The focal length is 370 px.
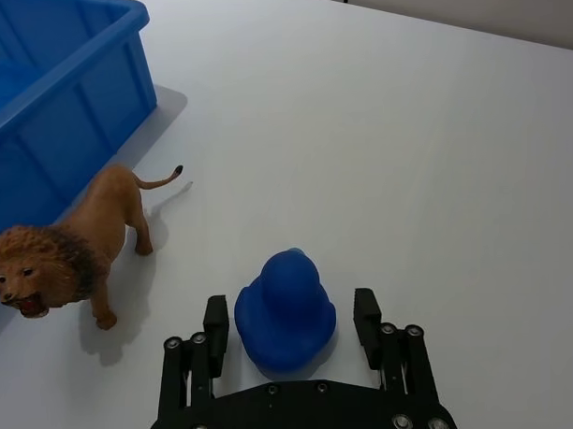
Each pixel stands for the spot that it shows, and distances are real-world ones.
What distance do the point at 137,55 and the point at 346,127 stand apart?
0.155 meters

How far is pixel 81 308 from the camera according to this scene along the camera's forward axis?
0.187 metres

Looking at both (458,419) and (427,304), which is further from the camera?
(427,304)

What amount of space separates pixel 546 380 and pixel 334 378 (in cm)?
10.0

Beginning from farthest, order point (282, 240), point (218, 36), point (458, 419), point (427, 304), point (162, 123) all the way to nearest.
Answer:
1. point (218, 36)
2. point (162, 123)
3. point (282, 240)
4. point (427, 304)
5. point (458, 419)

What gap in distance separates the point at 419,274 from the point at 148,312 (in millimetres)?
147

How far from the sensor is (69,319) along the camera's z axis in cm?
18.3

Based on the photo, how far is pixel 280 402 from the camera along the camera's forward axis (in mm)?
108

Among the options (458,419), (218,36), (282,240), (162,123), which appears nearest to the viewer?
(458,419)

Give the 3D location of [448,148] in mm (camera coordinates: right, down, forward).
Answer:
(118, -48, 269)

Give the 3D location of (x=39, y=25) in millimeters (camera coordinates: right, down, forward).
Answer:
(-182, -140, 266)

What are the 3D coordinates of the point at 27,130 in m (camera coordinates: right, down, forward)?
(-0.129, -0.042, 0.180)

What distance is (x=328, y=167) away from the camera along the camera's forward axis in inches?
9.96

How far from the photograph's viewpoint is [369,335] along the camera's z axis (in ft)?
0.494

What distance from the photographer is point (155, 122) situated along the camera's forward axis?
0.275m

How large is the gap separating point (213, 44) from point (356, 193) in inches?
8.41

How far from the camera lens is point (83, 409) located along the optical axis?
0.160 meters

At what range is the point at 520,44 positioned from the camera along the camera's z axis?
0.359 m

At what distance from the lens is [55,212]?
0.708 feet

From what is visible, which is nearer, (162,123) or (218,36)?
(162,123)

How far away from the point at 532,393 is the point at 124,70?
11.36 inches

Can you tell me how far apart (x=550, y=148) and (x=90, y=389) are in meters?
0.330

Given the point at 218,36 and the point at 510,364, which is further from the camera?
the point at 218,36
